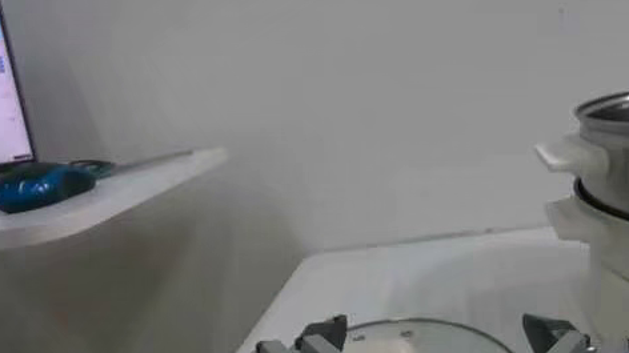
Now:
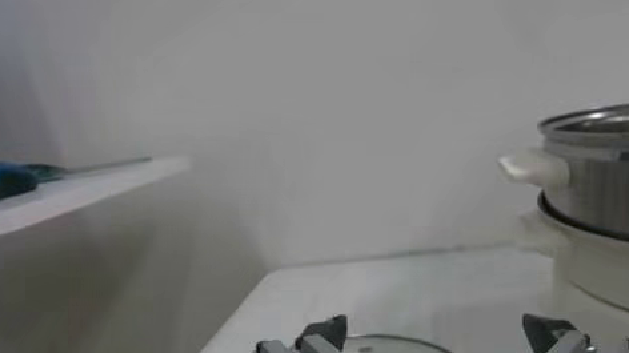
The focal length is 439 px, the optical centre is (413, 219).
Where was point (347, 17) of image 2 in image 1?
[374, 4]
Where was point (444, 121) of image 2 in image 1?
[474, 105]
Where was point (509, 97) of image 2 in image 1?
[540, 78]
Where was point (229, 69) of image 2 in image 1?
[261, 61]
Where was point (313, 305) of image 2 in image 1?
[349, 291]
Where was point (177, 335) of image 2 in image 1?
[222, 318]
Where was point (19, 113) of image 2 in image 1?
[67, 112]
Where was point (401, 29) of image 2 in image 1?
[429, 13]
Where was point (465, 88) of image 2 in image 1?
[495, 70]
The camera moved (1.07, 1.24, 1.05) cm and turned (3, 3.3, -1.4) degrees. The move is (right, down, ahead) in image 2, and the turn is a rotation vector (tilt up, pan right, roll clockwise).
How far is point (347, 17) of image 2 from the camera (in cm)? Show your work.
Match in image 1: (374, 4)
Lens distortion: small
With the camera's turn undone = (374, 4) rotated by (-3, -3.3, 1.4) degrees = (355, 29)
Parallax in y = 29 - 17 = 12 px
Pixels from centre = 29 - 219 = -190 px
Depth = (focal length × move down - pixels from centre × move ahead) / parallax = (439 × 1.24 - (-190) × 1.05) / 12 = (544.36 - (-199.5)) / 12 = 743.86 / 12 = 62.0 cm
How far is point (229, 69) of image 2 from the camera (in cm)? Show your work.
Match in image 1: (261, 61)
Lens distortion: small
With the camera's turn undone = (261, 61) rotated by (-3, -3.3, 1.4) degrees = (239, 79)
Parallax in x = 239 - 229 = 10 px
Pixels from centre = 239 - 413 = -174 px
Depth = (focal length × move right - pixels from centre × move ahead) / parallax = (439 × 1.07 - (-174) × 1.05) / 10 = (469.73 - (-182.7)) / 10 = 652.43 / 10 = 65.2 cm
